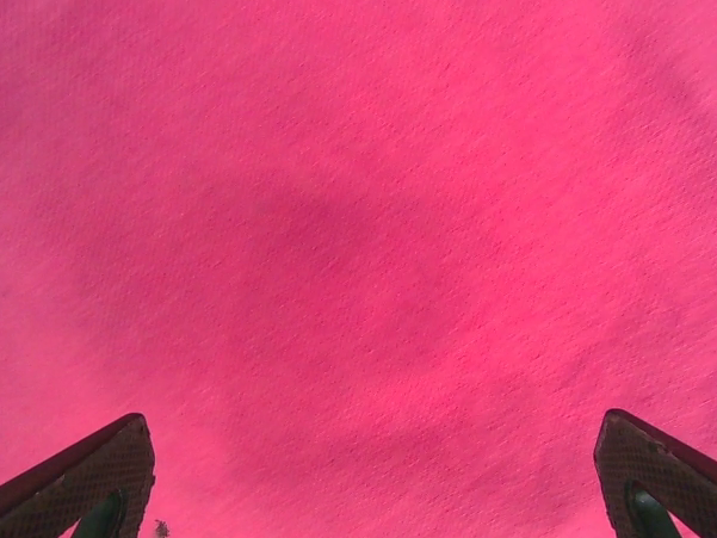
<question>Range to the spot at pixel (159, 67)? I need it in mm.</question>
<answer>124 mm.</answer>
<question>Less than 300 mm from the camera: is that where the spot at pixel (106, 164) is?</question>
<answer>Yes.</answer>
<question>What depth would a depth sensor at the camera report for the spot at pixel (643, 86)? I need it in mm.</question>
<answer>About 118 mm.</answer>
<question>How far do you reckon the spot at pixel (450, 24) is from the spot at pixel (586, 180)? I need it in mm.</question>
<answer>About 54 mm, straight-line.</answer>
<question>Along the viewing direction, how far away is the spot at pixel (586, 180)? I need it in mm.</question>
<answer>About 123 mm.</answer>
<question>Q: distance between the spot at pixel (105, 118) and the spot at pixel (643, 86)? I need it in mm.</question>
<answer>They're about 142 mm apart.</answer>
